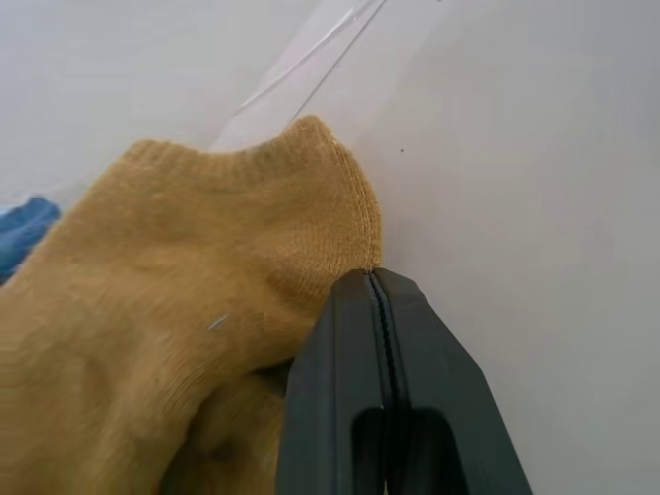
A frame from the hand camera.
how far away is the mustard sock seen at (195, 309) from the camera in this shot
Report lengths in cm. 9.1 cm
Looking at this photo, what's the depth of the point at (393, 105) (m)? 0.136 m
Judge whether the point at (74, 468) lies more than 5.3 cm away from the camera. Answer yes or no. yes
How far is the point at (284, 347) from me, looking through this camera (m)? 0.091 m
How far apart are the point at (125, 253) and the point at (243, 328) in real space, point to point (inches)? 1.6 in
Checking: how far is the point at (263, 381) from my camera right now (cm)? 9.0 cm
